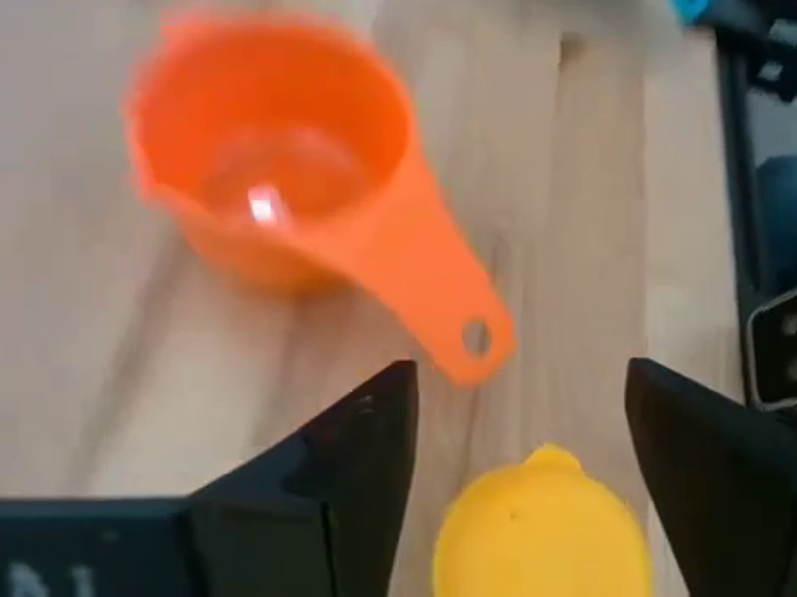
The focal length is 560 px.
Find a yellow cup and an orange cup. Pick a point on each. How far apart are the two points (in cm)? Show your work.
Yellow cup: at (539, 534), depth ~ 15.0 cm
Orange cup: at (281, 163), depth ~ 21.2 cm
Offset in the image plane ~ 14.7 cm
Depth offset = 21.2 - 15.0 = 6.2 cm
Straight-line distance = sqrt(offset in the image plane**2 + depth offset**2) = sqrt(14.7**2 + 6.2**2) = 16.0 cm
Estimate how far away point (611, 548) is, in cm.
15.4
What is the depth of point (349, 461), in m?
0.068
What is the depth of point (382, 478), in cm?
8.2
